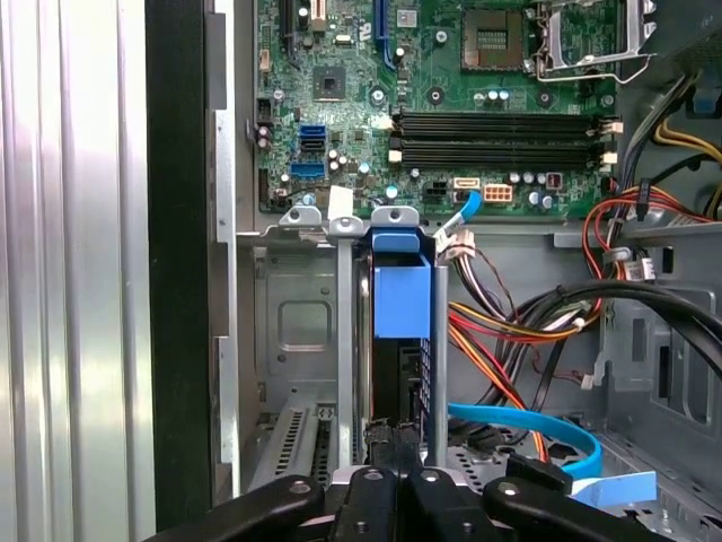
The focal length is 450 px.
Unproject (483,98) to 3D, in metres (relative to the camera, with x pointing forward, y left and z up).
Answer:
(0.303, -0.084, 0.121)

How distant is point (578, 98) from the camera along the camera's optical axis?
305mm

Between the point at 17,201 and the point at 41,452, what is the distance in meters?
0.180

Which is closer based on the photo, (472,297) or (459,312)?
(459,312)

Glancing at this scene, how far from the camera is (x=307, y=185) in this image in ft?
0.982

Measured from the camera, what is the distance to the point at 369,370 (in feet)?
0.561

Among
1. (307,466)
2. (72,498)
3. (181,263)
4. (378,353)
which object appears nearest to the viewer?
(181,263)

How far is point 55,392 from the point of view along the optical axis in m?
0.318

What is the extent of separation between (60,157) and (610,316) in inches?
15.02

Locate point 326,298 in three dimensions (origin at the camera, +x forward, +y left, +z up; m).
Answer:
(0.318, 0.024, -0.016)

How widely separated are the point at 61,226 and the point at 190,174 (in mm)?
231

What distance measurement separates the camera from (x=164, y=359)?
0.480 ft

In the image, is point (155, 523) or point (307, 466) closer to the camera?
point (155, 523)

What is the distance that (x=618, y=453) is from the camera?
27.7cm

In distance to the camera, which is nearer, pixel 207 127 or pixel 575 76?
pixel 207 127

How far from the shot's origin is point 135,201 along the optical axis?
31.4cm

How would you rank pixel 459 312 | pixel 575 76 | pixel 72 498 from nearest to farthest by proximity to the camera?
pixel 459 312, pixel 575 76, pixel 72 498

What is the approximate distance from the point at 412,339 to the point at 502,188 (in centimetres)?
16.7

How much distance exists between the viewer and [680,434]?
0.249 m

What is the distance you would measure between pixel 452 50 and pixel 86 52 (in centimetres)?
25.4

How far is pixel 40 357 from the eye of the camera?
31.7 centimetres

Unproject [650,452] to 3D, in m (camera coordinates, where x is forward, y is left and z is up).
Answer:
(0.275, -0.180, -0.109)

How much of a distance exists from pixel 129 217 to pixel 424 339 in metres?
0.246
